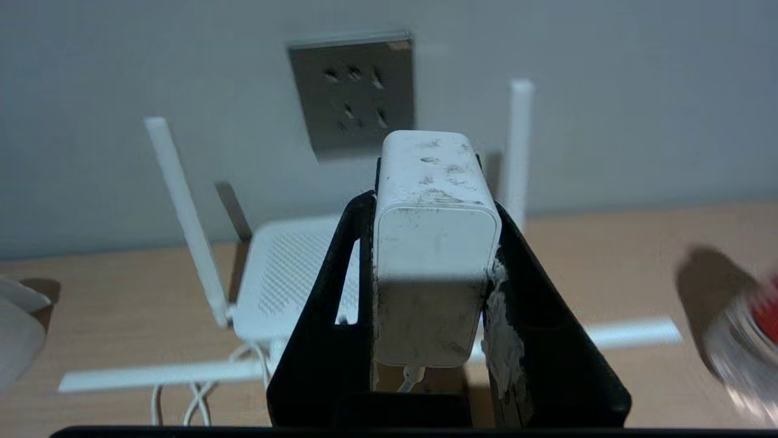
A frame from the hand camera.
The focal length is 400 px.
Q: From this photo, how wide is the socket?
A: 8 cm
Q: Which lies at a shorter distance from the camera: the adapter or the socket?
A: the adapter
